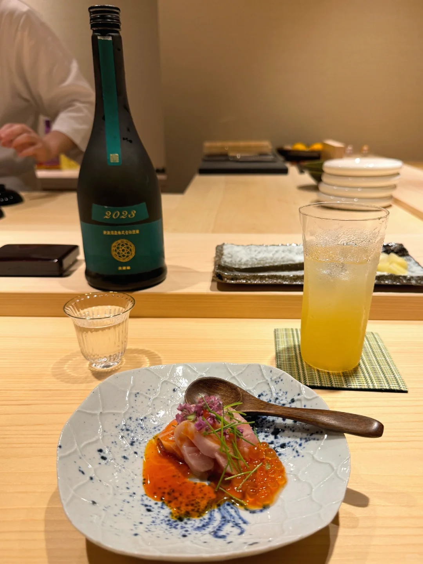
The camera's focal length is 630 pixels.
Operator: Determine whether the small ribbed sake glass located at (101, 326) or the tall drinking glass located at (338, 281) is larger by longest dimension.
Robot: The tall drinking glass
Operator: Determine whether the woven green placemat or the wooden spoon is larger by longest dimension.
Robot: The wooden spoon
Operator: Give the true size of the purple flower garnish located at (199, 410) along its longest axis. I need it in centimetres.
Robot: 3.3 centimetres
